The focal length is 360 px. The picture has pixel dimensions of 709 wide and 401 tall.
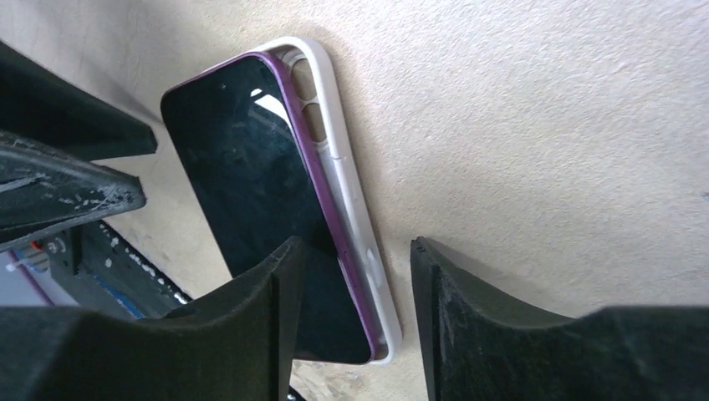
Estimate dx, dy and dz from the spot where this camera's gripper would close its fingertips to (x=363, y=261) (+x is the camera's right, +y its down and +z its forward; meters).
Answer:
(0.002, 0.008, 0.006)

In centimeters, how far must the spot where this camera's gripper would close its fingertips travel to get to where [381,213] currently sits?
1.7

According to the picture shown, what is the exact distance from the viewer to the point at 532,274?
0.441 feet

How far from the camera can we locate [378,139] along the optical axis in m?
0.14

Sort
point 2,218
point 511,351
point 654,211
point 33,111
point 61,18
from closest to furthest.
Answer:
point 511,351
point 654,211
point 2,218
point 33,111
point 61,18

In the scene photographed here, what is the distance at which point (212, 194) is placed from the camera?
0.562ft

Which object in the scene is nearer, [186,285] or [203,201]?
[203,201]

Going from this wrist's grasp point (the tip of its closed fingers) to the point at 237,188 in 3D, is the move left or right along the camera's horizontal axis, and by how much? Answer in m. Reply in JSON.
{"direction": "left", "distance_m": 0.054}

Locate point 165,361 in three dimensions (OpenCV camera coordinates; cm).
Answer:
(-2.6, 2.1, 4.8)

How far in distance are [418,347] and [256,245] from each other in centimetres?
9.2

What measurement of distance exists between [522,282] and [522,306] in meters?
0.06

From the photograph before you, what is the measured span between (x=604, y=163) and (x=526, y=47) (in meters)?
0.04

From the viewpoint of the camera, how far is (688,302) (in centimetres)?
11.4

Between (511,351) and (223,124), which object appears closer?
(511,351)

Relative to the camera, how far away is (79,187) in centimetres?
14.0

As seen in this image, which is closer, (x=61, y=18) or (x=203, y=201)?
(x=203, y=201)

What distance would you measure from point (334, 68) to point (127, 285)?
10.54 inches

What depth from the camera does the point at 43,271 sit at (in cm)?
37.0

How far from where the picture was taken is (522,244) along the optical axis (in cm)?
13.2

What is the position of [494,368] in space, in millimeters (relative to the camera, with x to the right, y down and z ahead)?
(21, 26, 57)

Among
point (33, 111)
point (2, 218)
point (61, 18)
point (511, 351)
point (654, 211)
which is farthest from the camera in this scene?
point (61, 18)

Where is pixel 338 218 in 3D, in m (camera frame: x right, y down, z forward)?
(-0.010, 0.005, 0.149)

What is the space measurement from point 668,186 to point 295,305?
0.12m

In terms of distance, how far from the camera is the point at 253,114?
0.14m

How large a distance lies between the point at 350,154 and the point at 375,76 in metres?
0.03

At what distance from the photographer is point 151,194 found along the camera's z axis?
235mm

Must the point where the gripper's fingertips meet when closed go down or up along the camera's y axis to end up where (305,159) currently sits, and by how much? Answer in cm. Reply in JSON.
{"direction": "up", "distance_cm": 3.3}
